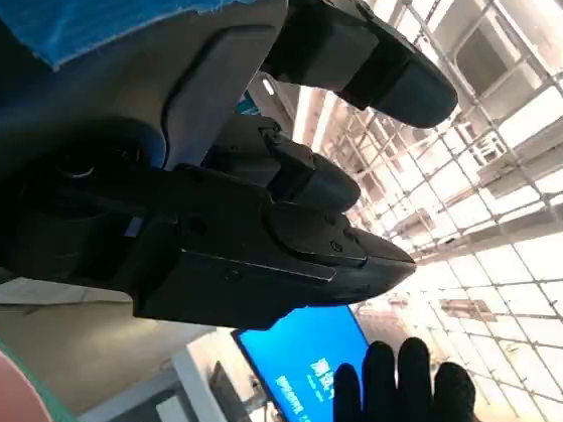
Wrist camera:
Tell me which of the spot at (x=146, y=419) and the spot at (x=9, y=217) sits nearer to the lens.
The spot at (x=9, y=217)
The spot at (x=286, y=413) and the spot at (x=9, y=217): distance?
~1256 millimeters
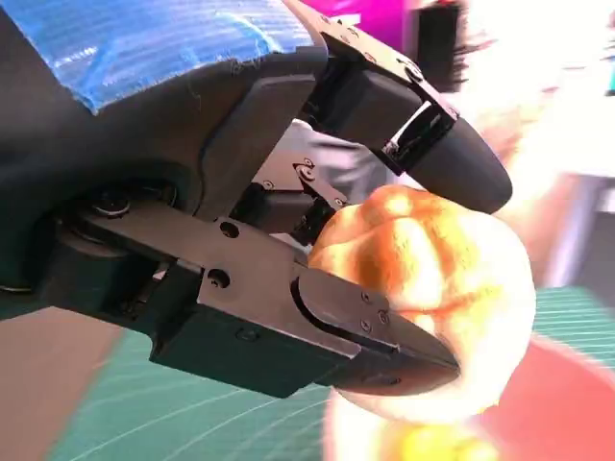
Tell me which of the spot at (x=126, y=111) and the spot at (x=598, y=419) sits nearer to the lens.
The spot at (x=126, y=111)
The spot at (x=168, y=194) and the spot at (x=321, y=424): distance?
~325 millimeters
